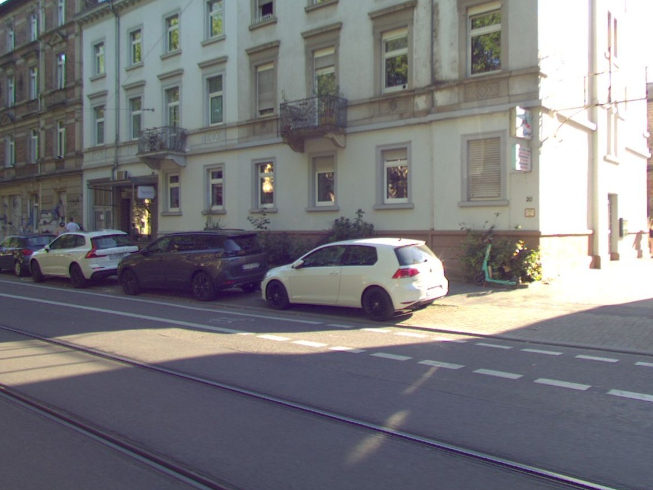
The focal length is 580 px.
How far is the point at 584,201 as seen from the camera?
707 inches

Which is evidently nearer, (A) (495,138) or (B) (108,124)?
(A) (495,138)

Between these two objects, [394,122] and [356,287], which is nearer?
[356,287]

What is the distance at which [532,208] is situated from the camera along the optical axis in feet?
49.2

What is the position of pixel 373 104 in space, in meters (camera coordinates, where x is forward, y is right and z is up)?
(18.25, 1.51, 4.38)

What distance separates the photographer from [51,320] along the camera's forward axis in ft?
32.4

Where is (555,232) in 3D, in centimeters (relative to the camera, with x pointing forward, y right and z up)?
(1560, 622, 32)

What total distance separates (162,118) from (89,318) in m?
17.1

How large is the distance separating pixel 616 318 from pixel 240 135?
628 inches

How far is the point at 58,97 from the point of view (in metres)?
31.2

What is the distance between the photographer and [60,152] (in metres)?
31.6

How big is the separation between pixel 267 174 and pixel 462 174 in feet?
26.9

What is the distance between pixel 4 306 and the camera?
11.8 m

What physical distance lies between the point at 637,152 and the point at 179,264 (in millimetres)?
19579

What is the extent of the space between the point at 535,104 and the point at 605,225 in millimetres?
6587

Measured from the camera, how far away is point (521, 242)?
597 inches

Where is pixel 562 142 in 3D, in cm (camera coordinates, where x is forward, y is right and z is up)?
(1629, 673, 282)

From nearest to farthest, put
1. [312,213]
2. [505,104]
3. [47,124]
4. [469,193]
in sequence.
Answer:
[505,104] → [469,193] → [312,213] → [47,124]

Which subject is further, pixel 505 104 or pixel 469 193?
pixel 469 193

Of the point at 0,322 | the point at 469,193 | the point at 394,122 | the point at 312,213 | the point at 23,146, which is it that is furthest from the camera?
the point at 23,146

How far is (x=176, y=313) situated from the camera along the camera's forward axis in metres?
11.5

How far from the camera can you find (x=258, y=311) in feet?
40.9

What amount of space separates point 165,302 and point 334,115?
876 cm
